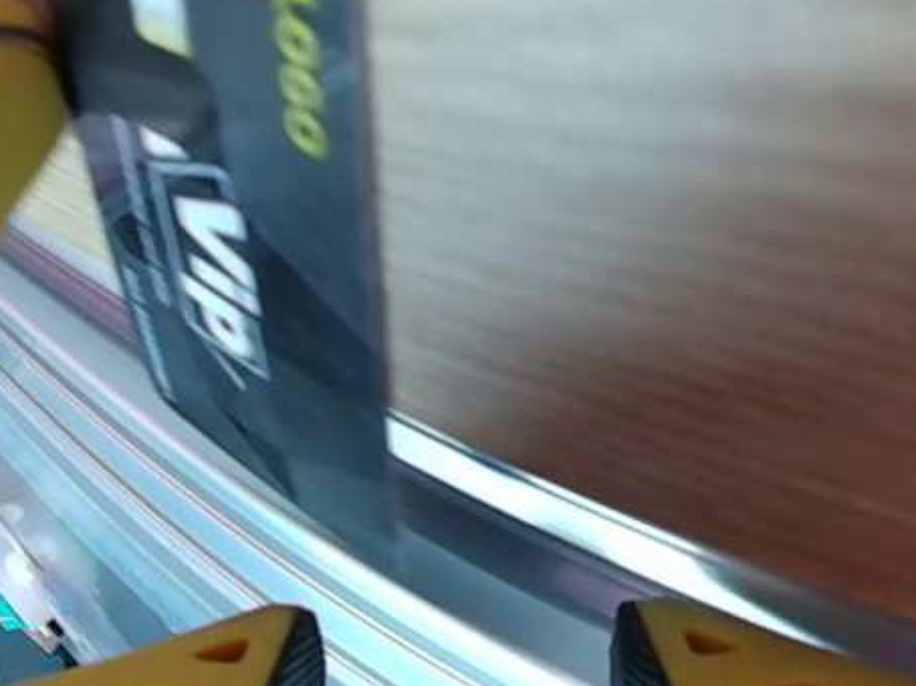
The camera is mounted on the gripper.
Q: Judging by the photo, are the gripper fingertips left of the dark credit card or right of it?
A: right
Q: Would advancing the gripper 4 cm along its pointing direction carry the fingertips beyond the point level with the dark credit card? True or false?
A: true
Q: Should the gripper move up or down in the image if it needs to get closer to the dark credit card?
A: up
